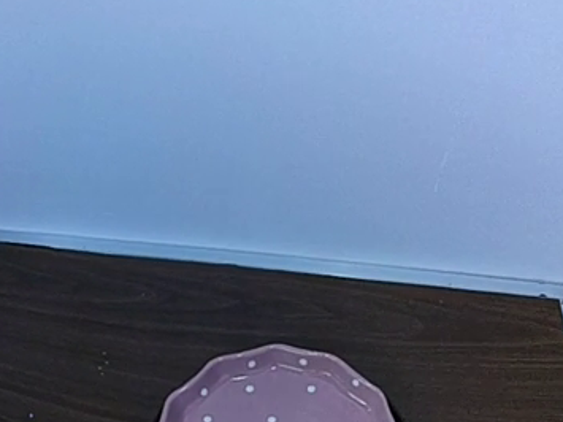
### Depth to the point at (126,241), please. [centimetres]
About 60.7 centimetres

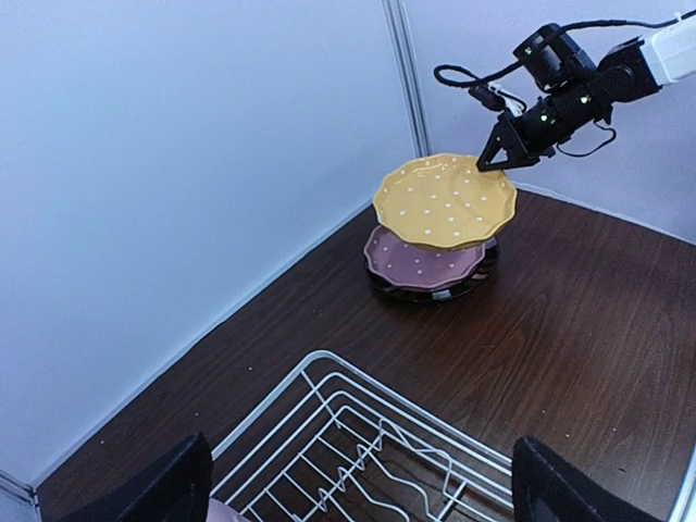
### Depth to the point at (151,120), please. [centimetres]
About 45.3 centimetres

